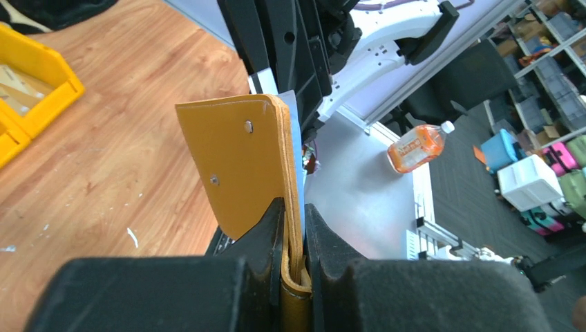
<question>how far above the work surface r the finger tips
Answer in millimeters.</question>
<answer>around 386mm</answer>
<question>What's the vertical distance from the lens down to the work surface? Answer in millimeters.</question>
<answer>around 501mm</answer>
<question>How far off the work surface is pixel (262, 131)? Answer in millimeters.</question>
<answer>around 403mm</answer>
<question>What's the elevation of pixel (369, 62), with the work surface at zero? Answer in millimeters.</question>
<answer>around 277mm</answer>
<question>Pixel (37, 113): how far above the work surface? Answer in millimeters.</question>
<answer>around 44mm</answer>
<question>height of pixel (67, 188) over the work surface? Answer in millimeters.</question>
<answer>around 0mm</answer>
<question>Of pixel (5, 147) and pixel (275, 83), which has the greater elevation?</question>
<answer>pixel (275, 83)</answer>
